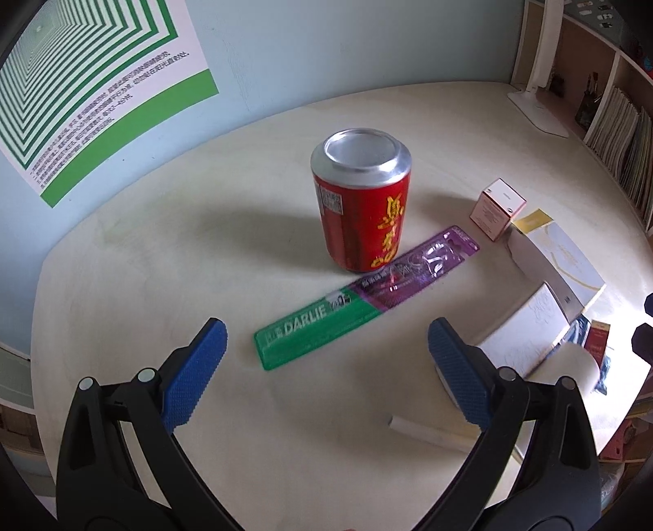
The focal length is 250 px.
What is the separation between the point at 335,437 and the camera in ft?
0.525

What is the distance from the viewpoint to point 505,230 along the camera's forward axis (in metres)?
0.225

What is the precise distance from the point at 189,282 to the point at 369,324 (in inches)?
7.51

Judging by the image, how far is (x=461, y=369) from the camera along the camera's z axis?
7.6cm

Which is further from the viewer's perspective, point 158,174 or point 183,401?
point 158,174

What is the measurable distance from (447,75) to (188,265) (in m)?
0.616

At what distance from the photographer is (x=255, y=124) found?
0.374 m

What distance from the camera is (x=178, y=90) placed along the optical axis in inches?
11.54

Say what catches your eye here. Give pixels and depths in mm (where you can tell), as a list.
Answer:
- red can [363, 206]: 155 mm
- green poster [81, 94]
- white stick [424, 433]: 151 mm

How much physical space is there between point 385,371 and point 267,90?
44.6 cm

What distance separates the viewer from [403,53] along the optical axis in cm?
35.4

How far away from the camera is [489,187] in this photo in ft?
0.672

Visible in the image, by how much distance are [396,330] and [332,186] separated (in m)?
0.126

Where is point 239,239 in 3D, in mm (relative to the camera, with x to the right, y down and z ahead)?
(-94, -18, 259)

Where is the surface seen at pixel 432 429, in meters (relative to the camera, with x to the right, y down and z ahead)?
(0.083, 0.136, 0.151)

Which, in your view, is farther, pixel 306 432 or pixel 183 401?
pixel 306 432

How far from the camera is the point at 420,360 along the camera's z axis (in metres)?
0.181

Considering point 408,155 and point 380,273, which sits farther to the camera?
point 380,273
